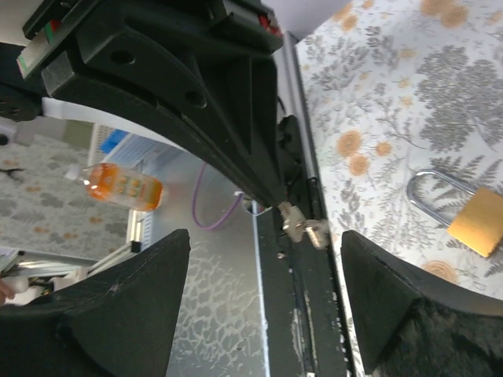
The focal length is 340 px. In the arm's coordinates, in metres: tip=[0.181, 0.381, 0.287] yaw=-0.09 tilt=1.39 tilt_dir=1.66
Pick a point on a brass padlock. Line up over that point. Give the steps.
Brass padlock: pixel (485, 222)
Spot straight below the gripper: (460, 298)
Error right in the image ~ 0.041 m
Error up in the image ~ 0.064 m
Image right, in the arm's axes = (cos(yaw), sin(yaw)) = (cos(-0.09), sin(-0.09)) = (0.996, -0.090)
Image up, in the arm's axes = (-sin(yaw), cos(yaw)) = (0.090, 0.996)
Move = error right * image right + error up * image up = 0.041 * (0.996, -0.090) + 0.064 * (0.090, 0.996) = (0.047, 0.060) m
Goal = tip + move = (0.181, 0.381) + (0.047, 0.060) = (0.228, 0.441) m
Distance to move = sqrt(0.047**2 + 0.060**2) = 0.076 m
Already lined up (within 0.02 m)? 0.076 >= 0.02, so no
